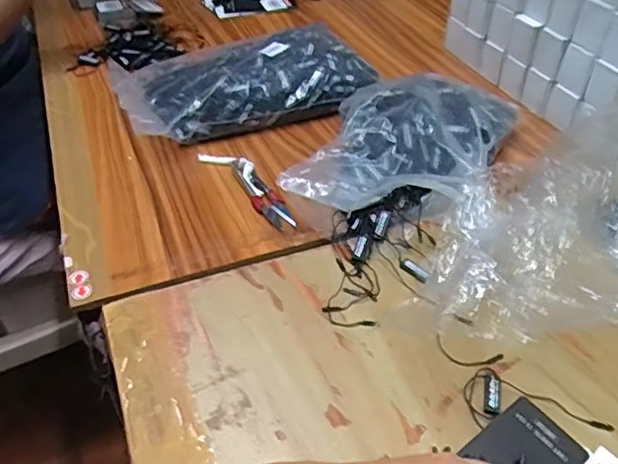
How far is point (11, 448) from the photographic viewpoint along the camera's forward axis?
128.7 centimetres

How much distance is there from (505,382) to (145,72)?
1.732 feet

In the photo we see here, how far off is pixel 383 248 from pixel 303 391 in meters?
0.141

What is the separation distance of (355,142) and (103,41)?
1.423 feet

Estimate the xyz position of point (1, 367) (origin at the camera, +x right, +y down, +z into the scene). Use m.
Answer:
(-0.533, 0.234, 0.995)

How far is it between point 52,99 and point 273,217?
334 millimetres

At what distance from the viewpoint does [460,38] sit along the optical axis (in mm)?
710

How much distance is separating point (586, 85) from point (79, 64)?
57.6cm

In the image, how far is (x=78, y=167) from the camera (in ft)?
1.818

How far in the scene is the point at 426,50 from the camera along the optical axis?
0.767 metres

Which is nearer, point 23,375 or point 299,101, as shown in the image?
point 299,101

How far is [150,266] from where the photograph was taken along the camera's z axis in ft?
1.496

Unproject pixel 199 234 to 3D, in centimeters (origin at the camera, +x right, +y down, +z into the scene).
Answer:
(-9.2, 0.2, 48.5)

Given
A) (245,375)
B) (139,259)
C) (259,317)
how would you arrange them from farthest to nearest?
(139,259) > (259,317) > (245,375)

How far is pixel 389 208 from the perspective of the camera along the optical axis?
479 millimetres

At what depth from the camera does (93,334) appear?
43.0cm

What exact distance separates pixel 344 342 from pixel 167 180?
25.2cm

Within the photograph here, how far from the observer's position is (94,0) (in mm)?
838

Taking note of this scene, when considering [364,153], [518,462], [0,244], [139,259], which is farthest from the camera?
[0,244]

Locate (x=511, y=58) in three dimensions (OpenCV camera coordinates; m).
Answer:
(0.225, -0.193, 0.639)

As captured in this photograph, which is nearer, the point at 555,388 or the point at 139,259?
the point at 555,388

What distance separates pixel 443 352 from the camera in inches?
15.30

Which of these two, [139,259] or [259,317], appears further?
[139,259]
